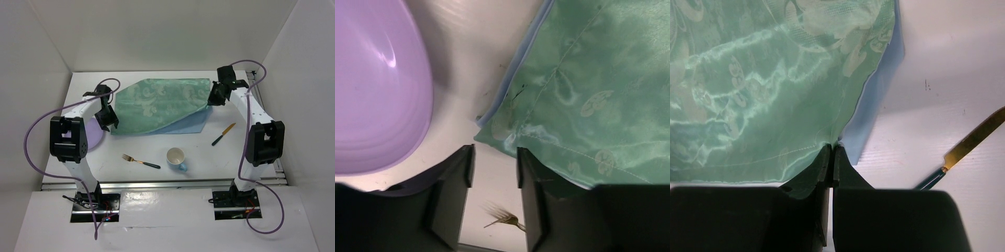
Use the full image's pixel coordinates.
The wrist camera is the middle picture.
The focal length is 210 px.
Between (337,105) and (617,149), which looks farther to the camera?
(617,149)

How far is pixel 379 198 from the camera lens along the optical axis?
0.140ft

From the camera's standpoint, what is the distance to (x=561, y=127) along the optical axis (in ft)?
0.60

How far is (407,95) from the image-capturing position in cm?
15.5

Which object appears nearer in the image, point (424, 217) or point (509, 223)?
point (424, 217)

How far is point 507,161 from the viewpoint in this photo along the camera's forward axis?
0.21 metres

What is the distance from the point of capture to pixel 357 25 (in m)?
0.13

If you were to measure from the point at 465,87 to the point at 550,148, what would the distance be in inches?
3.82

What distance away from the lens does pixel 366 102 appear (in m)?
0.16

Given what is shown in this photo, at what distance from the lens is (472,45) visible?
0.457 ft

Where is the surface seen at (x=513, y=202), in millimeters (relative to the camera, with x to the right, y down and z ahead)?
(14, 95, 261)

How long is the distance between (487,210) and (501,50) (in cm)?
20.9

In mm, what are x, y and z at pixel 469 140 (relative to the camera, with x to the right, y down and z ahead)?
(-31, 11, 192)

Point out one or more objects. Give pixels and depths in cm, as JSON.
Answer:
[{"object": "plate", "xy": [376, 79], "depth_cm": 15.0}, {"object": "fork", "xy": [502, 217], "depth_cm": 28.5}, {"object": "cloth", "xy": [597, 79], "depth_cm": 15.4}]

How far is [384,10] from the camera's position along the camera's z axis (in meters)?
0.12

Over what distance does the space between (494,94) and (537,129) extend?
51mm

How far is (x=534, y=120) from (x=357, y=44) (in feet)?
0.46

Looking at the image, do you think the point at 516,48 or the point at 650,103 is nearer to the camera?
the point at 516,48
